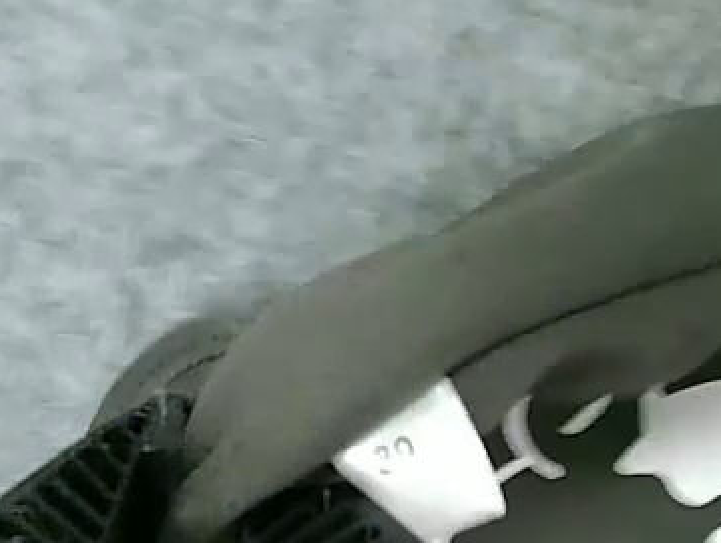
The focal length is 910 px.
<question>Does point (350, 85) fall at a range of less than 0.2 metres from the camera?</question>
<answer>yes</answer>
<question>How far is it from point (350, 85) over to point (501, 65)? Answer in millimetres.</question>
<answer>roughly 28 millimetres</answer>
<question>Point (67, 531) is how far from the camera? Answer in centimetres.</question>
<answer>roughly 9.6 centimetres</answer>
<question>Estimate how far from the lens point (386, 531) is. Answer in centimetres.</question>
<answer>roughly 10.1 centimetres</answer>
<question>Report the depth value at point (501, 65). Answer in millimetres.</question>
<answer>roughly 173 millimetres</answer>
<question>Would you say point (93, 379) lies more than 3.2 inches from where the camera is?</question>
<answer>yes</answer>
